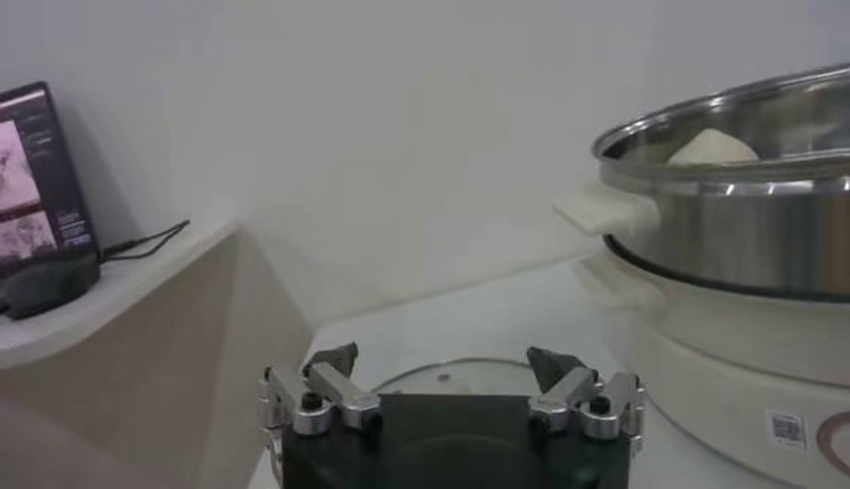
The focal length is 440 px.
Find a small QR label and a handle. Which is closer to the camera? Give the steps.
Small QR label: at (786, 425), depth ≈ 25.7 cm
Handle: at (606, 211), depth ≈ 28.3 cm
Compare the depths: 25.7 < 28.3
Closer: small QR label
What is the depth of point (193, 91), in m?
0.600
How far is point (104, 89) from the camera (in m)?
0.603
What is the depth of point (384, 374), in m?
0.525
